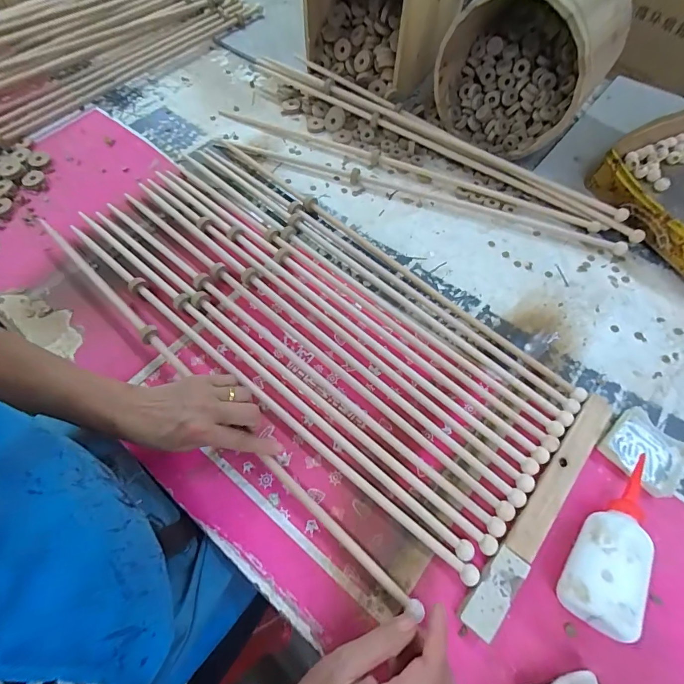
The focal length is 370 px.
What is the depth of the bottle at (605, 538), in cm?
36.9
